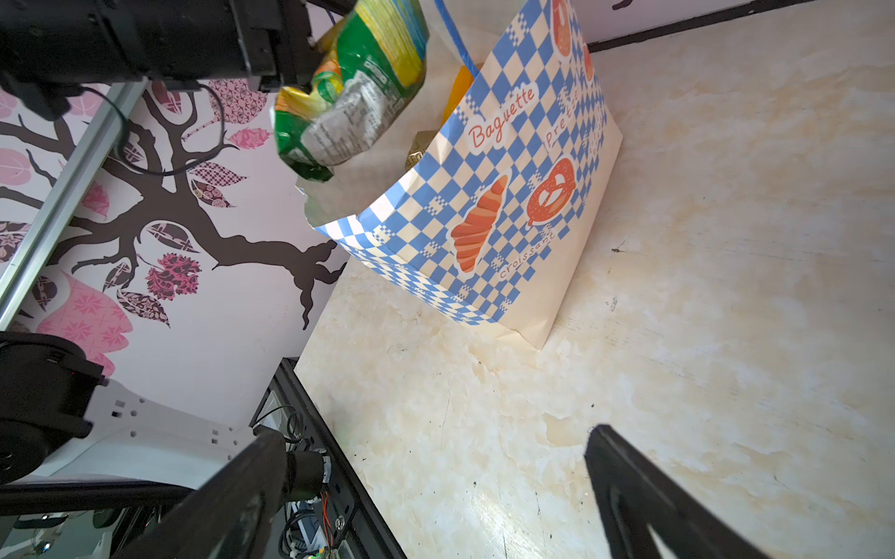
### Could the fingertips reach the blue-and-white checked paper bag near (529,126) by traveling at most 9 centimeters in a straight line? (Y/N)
N

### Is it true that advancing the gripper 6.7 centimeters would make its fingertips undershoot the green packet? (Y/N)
Y

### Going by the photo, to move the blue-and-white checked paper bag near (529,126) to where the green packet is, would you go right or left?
left

